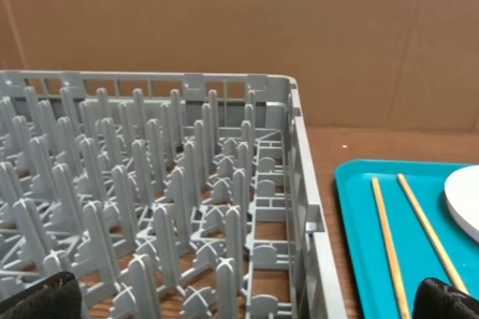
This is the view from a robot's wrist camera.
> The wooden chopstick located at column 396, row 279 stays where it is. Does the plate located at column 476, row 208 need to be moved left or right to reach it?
left
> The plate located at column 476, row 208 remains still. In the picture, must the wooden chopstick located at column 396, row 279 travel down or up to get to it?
up
